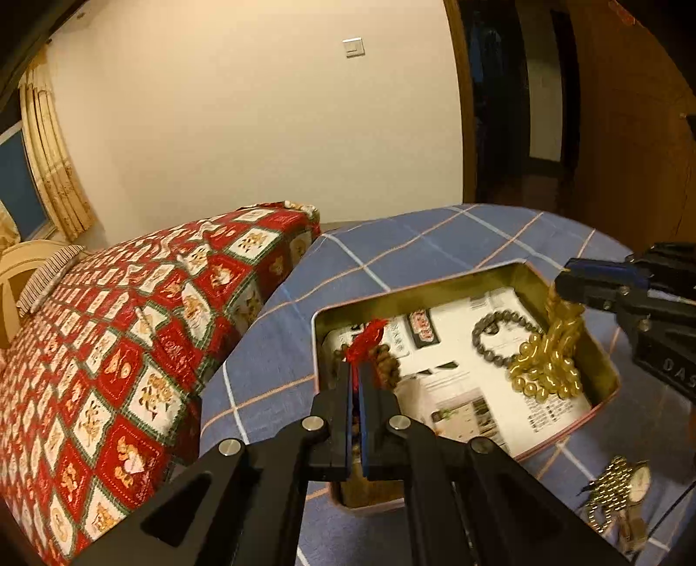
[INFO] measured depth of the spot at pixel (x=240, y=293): 34.5 cm
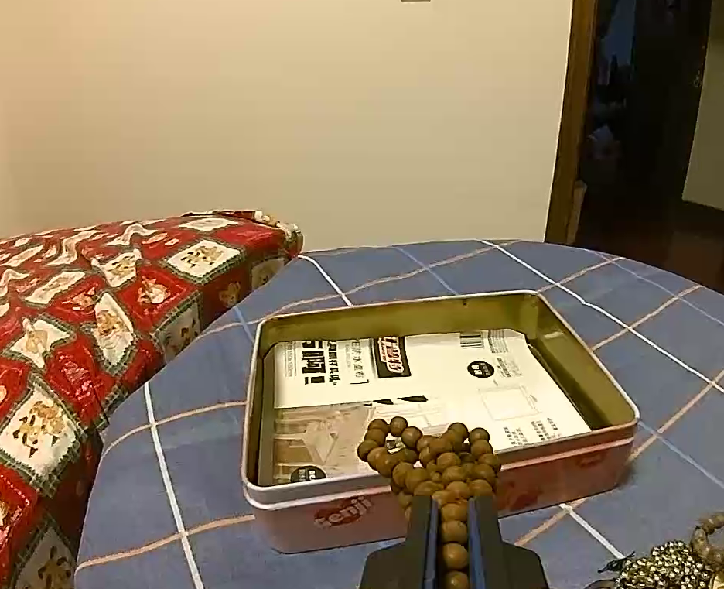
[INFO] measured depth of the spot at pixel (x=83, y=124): 164.6 cm
